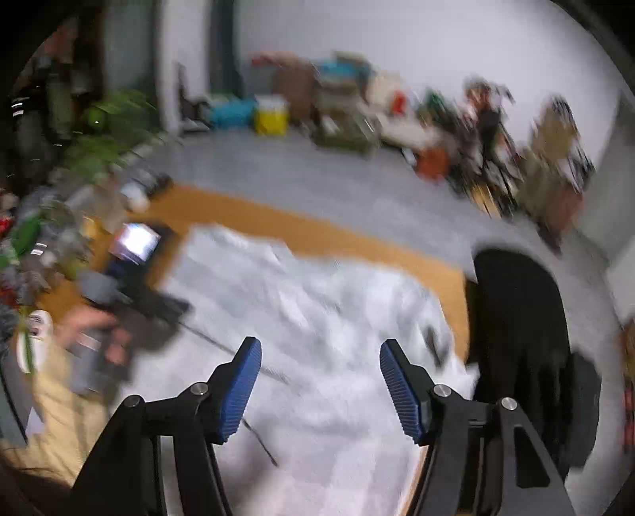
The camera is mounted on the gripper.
more distant: the spot at [274, 397] or the spot at [481, 206] ... The spot at [481, 206].
the spot at [182, 334] observed depth ... 12.7 inches.
sensor-to-spot at [299, 239] distance ... 19.1 inches.
the spot at [398, 367] depth from viewpoint ... 3.8 inches.
the spot at [410, 283] distance to camera ... 16.6 inches.
